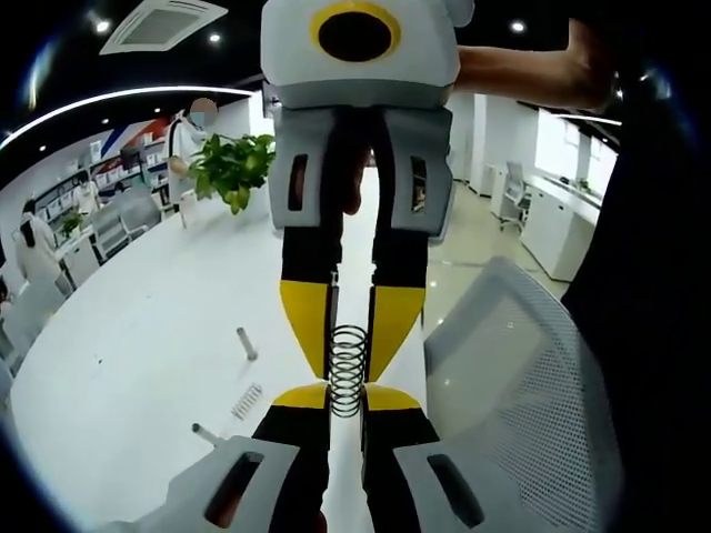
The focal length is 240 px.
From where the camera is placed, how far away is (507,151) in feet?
10.929

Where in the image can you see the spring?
(347, 372)

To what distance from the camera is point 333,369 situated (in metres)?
0.106

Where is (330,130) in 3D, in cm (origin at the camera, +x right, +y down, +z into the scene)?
(-0.8, -6.6, 9.1)

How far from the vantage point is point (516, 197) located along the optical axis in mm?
2253

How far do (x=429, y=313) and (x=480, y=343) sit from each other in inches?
51.60

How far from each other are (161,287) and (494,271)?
67.7 centimetres

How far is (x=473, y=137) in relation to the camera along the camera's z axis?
12.302ft

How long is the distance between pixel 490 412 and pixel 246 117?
6.261 meters

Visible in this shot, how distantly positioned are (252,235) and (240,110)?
5.747m

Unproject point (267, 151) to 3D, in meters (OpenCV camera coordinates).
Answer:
(-0.252, -0.386, 0.618)

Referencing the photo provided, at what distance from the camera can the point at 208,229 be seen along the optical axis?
0.745 meters

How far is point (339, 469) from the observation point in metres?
0.184

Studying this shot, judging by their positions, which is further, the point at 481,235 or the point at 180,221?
the point at 481,235

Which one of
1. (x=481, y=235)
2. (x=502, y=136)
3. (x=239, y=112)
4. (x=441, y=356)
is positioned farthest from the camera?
(x=239, y=112)

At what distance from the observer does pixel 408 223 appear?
0.091m

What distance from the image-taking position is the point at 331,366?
10.4cm

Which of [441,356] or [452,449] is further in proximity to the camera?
[441,356]
